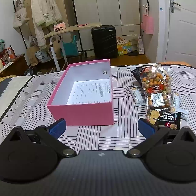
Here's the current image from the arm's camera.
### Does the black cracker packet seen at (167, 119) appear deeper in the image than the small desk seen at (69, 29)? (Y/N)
N.

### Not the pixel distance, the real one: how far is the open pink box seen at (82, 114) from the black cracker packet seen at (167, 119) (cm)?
27 centimeters.

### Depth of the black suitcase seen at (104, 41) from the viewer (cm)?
148 centimeters.

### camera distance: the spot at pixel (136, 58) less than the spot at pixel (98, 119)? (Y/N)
N.

